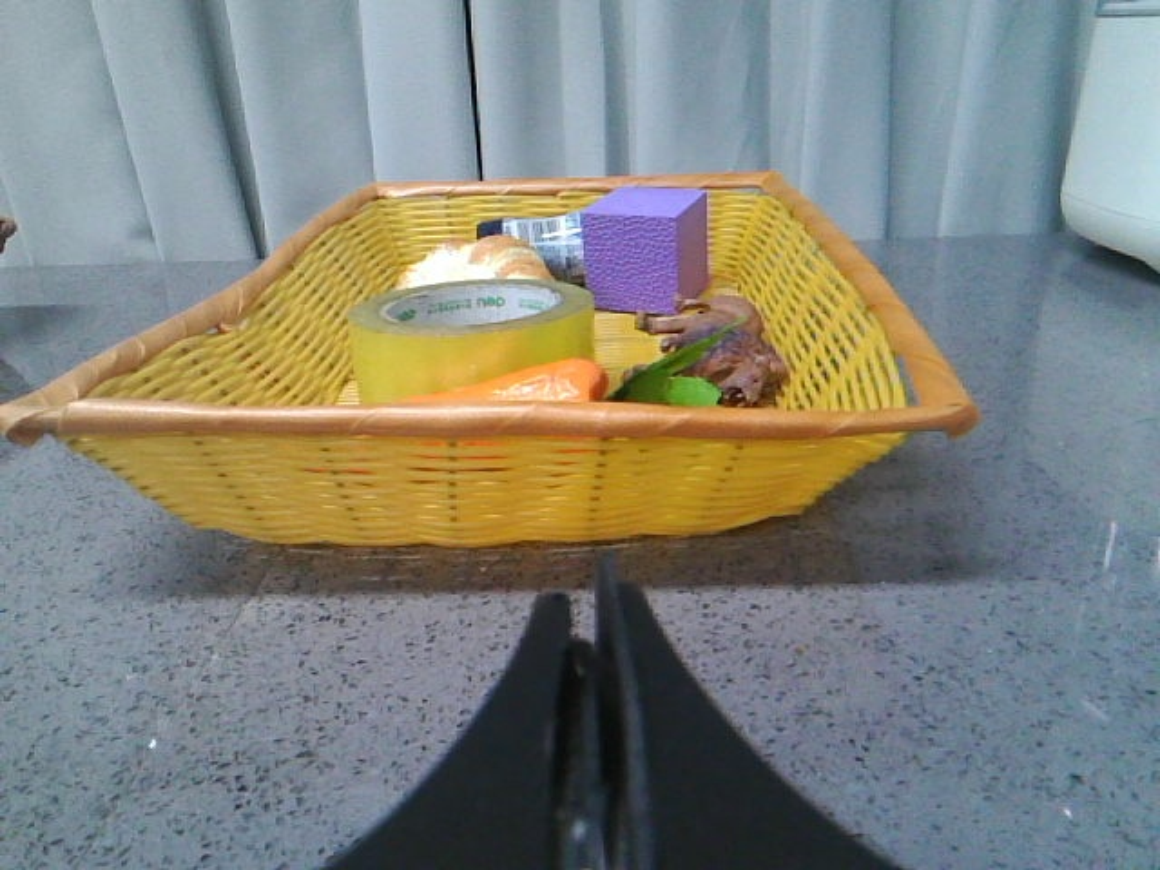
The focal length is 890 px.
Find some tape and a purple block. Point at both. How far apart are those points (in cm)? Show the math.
Tape: at (472, 338), depth ≈ 35.4 cm
Purple block: at (642, 247), depth ≈ 51.2 cm
Gap in the image plane ≈ 10.3 cm
Depth gap = 51.2 - 35.4 = 15.8 cm
Total distance = sqrt(gap in the image plane^2 + depth gap^2) = sqrt(10.3^2 + 15.8^2) = 18.9 cm
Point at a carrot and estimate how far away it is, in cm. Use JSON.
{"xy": [517, 383], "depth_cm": 33.5}
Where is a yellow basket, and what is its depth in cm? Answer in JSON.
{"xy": [490, 479], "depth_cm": 28.2}
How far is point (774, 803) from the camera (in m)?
0.068
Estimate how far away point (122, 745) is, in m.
0.238
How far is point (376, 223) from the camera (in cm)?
57.6
